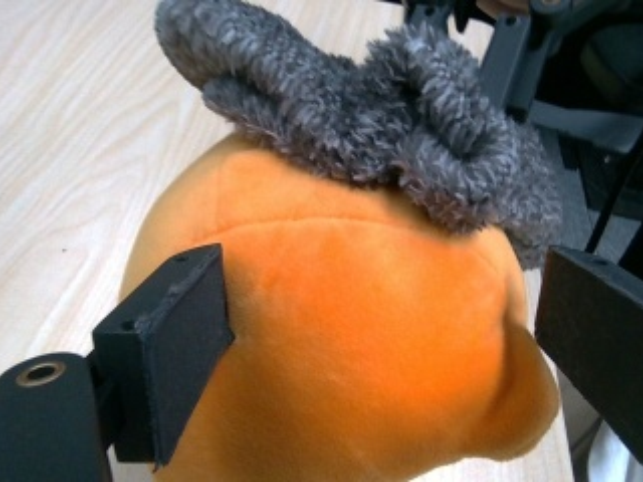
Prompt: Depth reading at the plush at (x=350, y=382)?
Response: 8.9 cm

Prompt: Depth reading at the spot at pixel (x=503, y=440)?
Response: 10.0 cm

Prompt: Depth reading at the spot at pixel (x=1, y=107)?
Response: 27.5 cm

